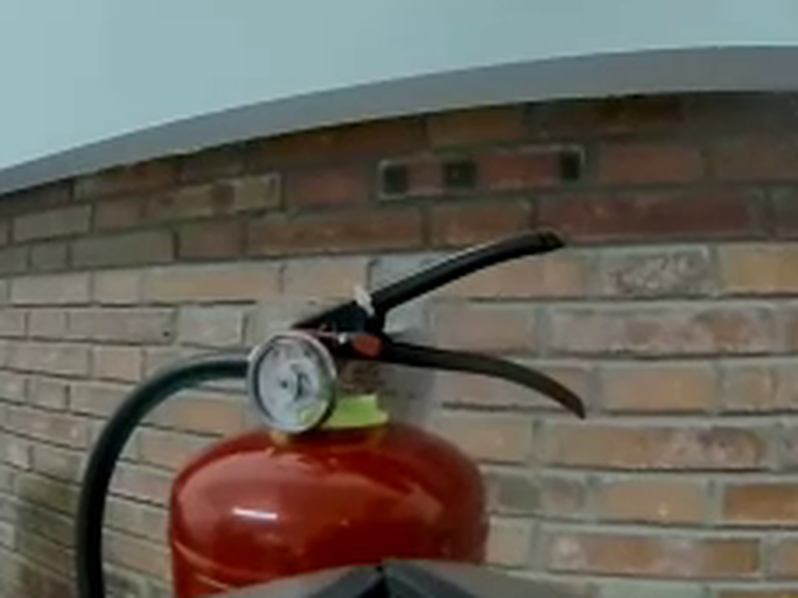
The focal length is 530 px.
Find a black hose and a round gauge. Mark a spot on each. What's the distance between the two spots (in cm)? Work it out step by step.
Black hose: at (197, 372), depth ≈ 22.8 cm
Round gauge: at (292, 372), depth ≈ 19.1 cm
Offset in the image plane ≈ 4.9 cm
Depth offset = 22.8 − 19.1 = 3.7 cm
Distance = √(offset in the image plane² + depth offset²) = √(4.9² + 3.7²) = 6.1 cm
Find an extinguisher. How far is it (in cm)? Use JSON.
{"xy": [337, 484], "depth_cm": 17.1}
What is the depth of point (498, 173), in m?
0.56
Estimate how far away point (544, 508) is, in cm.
53.0
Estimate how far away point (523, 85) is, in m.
0.47
